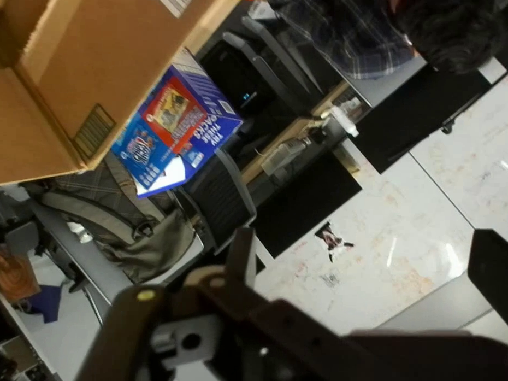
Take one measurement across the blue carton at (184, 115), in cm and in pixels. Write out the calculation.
Physical size ≈ 26.4 cm
Endpoints: (130, 173), (214, 84)
Size in the image = √((214 − 130)² + (173 − 84)²) = 122 px
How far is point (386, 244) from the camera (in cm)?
260.9
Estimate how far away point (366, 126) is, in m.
2.396
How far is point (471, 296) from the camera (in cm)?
247.4
